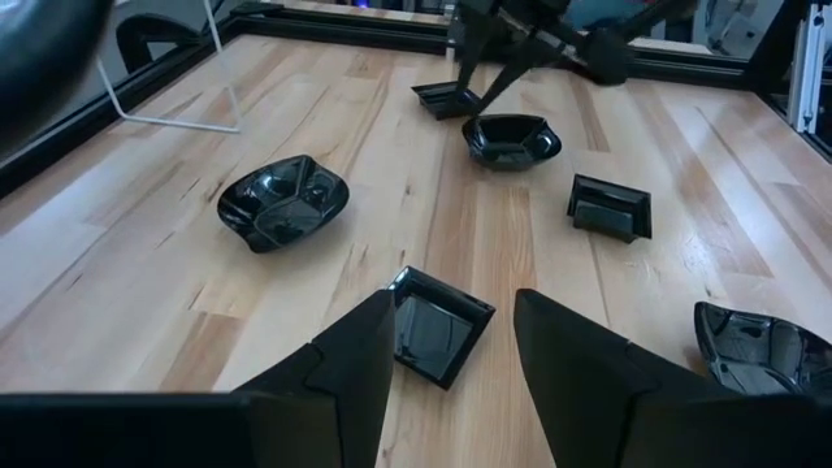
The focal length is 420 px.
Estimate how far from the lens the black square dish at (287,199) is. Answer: Estimated at 0.299 meters.
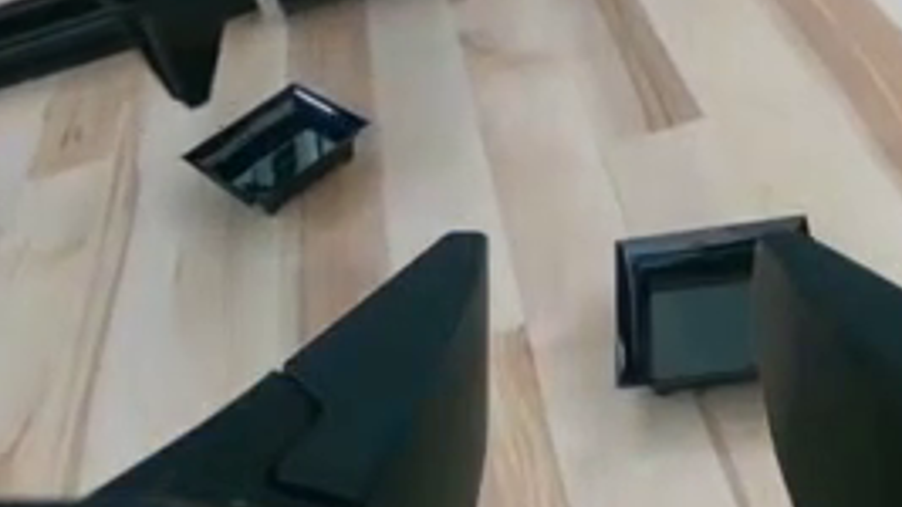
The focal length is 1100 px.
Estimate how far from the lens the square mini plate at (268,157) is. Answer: Estimated at 0.469 meters.
